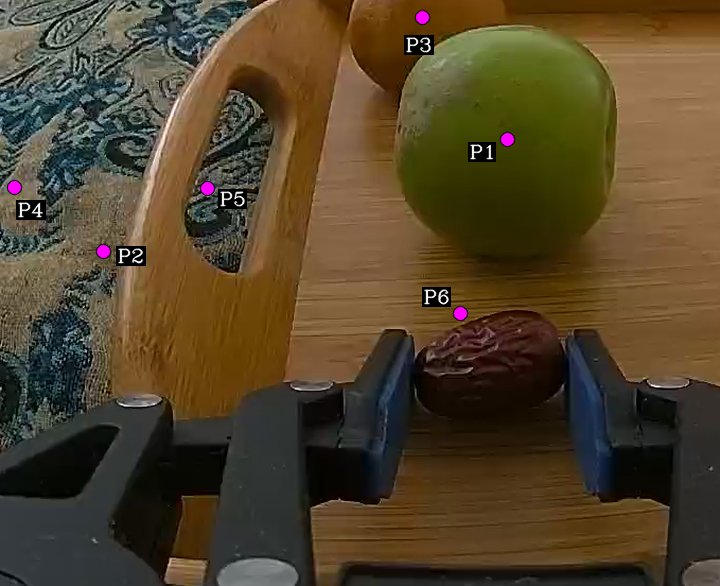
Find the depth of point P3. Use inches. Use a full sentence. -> The estimated depth of point P3 from the camera is 9.1 inches.
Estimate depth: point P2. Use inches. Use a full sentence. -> From the viewpoint of this photo, point P2 is 8.9 inches away.
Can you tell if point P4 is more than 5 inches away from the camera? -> Yes.
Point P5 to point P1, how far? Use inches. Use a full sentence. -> The real-world distance between point P5 and point P1 is approximately 4.3 inches.
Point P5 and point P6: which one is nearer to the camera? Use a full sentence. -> Point P5 and point P6 differ in depth, and the closer of them is point P6.
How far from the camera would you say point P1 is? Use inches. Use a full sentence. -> The range from the camera to point P1 is 6.7 inches.
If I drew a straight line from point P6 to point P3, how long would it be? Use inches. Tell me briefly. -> Straight-line distance, point P6 to point P3: 3.8 inches.
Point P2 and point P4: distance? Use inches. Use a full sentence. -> The distance separating point P2 and point P4 is roughly 2.3 inches.
